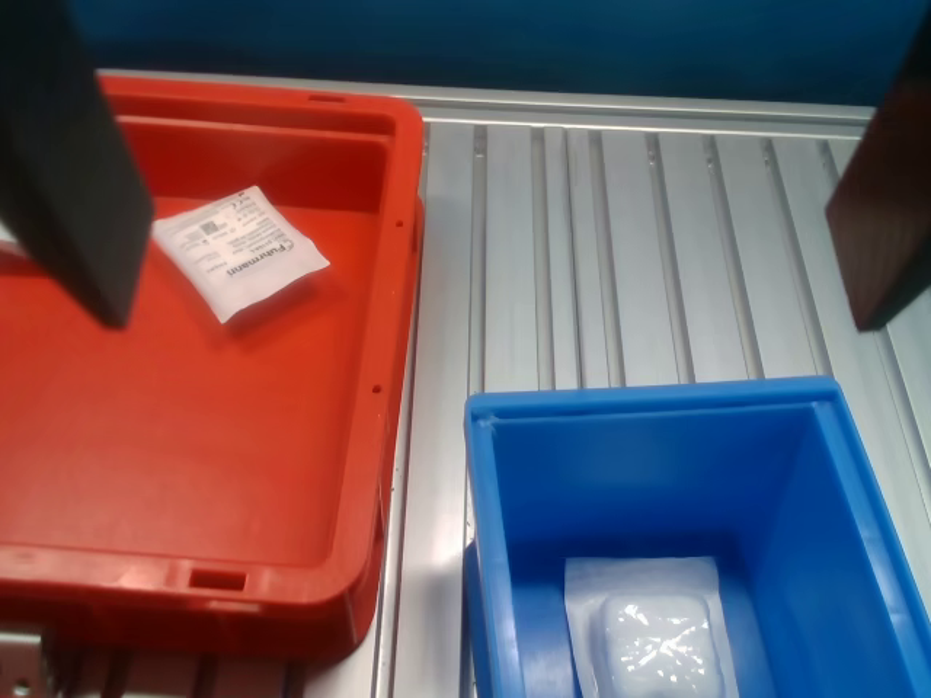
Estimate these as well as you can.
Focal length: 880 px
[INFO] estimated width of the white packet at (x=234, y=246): 7 cm
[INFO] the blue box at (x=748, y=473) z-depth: 39 cm
